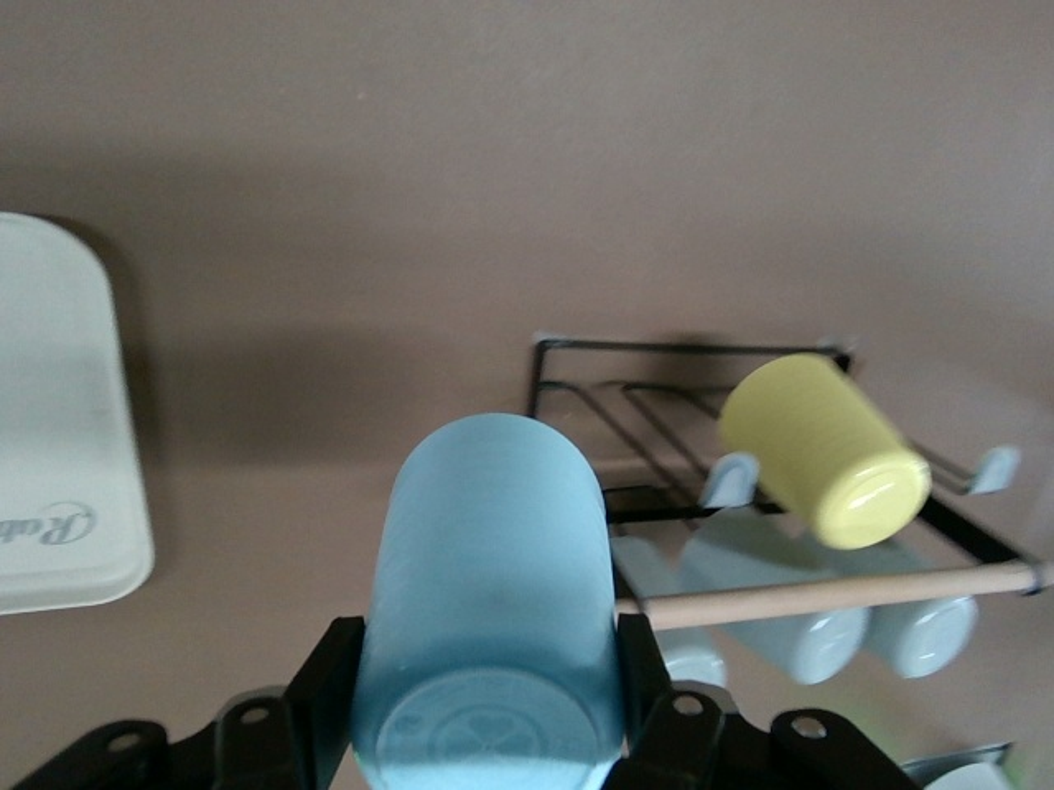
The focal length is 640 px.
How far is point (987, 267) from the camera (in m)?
0.463
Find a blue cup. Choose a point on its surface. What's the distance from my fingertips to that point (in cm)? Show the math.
Where the fingertips would meet: pixel (492, 643), depth ≈ 16.4 cm
Blue cup: pixel (488, 687), depth ≈ 11.9 cm
Ahead = object depth - fingertip depth = 11.9 - 16.4 = -4.5 cm
Right of the fingertips ≈ 0.2 cm
Down from the fingertips ≈ -0.9 cm
Total distance = sqrt(ahead^2 + right^2 + down^2) = sqrt((-4.5)^2 + 0.2^2 + (-0.9)^2) = 4.6 cm
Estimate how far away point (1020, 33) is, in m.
0.395
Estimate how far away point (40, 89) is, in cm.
27.7
